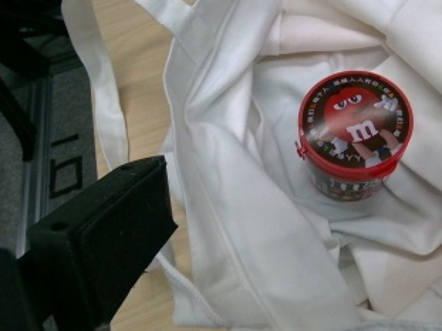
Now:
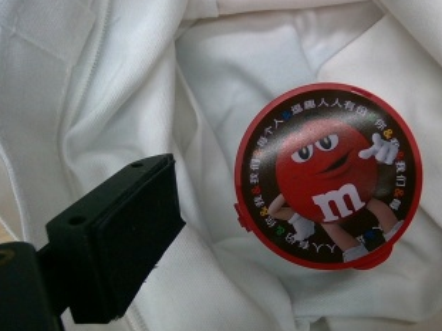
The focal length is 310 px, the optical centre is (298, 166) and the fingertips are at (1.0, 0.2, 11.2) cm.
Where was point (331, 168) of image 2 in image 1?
[357, 112]
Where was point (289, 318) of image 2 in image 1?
[326, 229]
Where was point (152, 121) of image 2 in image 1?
[236, 107]
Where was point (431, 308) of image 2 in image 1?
[432, 245]
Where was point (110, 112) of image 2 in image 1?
[212, 98]
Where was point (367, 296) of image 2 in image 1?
[382, 226]
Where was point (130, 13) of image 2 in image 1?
[231, 44]
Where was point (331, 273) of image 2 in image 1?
[356, 208]
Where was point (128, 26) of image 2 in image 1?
[229, 50]
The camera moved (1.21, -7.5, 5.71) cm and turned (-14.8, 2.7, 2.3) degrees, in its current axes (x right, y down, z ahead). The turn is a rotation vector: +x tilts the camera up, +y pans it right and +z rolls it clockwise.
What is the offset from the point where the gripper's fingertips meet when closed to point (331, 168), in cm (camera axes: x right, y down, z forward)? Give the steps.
Match in image 1: (357, 112)
Lens distortion: small
Without the rotation = (357, 112) rotated by (14.8, -2.7, -2.3) degrees = (342, 22)
Shift in y = 22 - 168 = -146 px
Pixels from centre = 22 - 166 = -144 px
Depth = (focal length × move down - pixels from centre × move ahead) / shift = (310 × (-7.5) - (-144) × 5.71) / (-146) = (-2325 - (-822.24)) / (-146) = -1502.76 / (-146) = 10.3 cm
Right of the camera = (x - centre x) × depth / focal length = (331 - 298) × 10.3 / 310 = 1.1 cm
Down from the camera = (y - centre y) × depth / focal length = (168 - 166) × 10.3 / 310 = 0.1 cm
Offset = (right, down, depth) - fingertips = (1.1, 0.1, 10.3) - (1.0, 0.2, 11.2) = (0.1, -0.1, -0.9) cm
If I closed now, would that point be between the fingertips? yes
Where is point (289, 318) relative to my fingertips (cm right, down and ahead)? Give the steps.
Match in image 1: (326, 229)
Lens distortion: small
Without the rotation = (326, 229) rotated by (14.8, -2.7, -2.3) degrees = (312, 147)
Shift in y = 147 - 318 = -171 px
Pixels from centre = 147 - 166 = -19 px
Depth = (focal length × move down - pixels from centre × move ahead) / shift = (310 × (-7.5) - (-19) × 5.71) / (-171) = (-2325 - (-108.49)) / (-171) = -2216.51 / (-171) = 13.0 cm
Right of the camera = (x - centre x) × depth / focal length = (289 - 298) × 13.0 / 310 = -0.4 cm
Down from the camera = (y - centre y) × depth / focal length = (318 - 166) × 13.0 / 310 = 6.4 cm
Offset = (right, down, depth) - fingertips = (-0.4, 6.4, 13.0) - (1.0, 0.2, 11.2) = (-1.4, 6.2, 1.8) cm
If I closed now, would that point be between the fingertips? no
